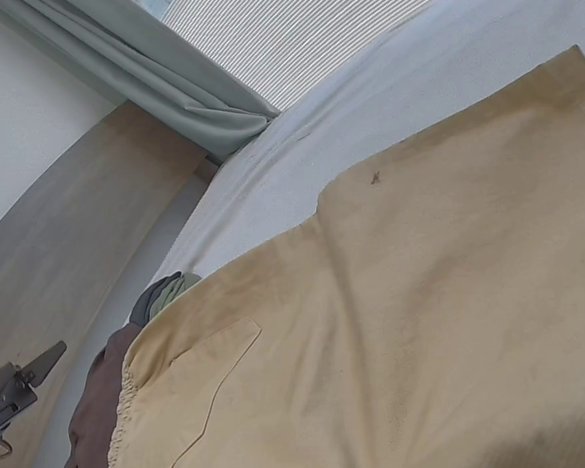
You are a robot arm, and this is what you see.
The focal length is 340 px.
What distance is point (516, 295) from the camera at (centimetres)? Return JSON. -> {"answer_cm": 9.4}
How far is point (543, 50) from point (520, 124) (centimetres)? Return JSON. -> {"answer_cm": 15.8}
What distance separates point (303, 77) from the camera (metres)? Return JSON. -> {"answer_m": 1.272}
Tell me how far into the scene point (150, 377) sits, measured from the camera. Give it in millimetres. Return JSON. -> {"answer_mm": 321}
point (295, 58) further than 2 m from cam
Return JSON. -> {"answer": false}
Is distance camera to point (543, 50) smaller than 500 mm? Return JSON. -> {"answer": true}
